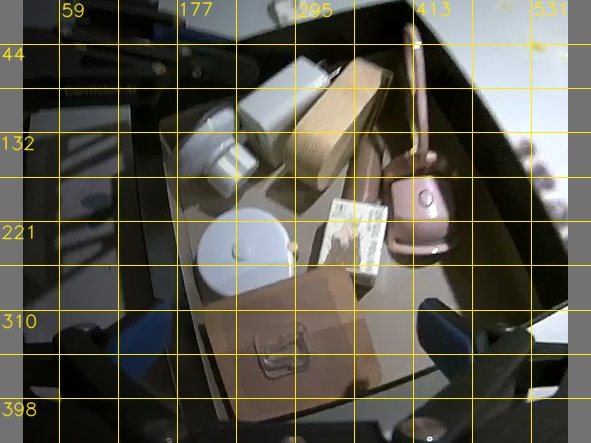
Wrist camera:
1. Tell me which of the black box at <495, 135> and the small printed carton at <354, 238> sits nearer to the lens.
The black box
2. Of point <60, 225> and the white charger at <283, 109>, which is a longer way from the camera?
Point <60, 225>
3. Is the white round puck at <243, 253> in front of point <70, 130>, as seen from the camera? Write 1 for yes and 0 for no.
1
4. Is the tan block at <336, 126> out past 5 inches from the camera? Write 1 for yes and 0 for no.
1
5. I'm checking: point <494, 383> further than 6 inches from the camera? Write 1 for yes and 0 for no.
0
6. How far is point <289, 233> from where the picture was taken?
10 inches
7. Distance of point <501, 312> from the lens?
9 inches
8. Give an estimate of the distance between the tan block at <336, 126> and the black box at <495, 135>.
3 inches
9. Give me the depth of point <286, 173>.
11 inches
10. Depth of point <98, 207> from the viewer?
11 inches
